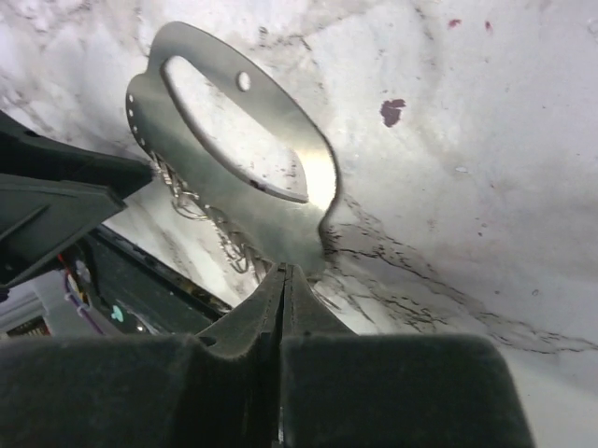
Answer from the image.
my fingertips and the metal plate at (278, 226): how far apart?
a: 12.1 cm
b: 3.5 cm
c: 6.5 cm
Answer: b: 3.5 cm
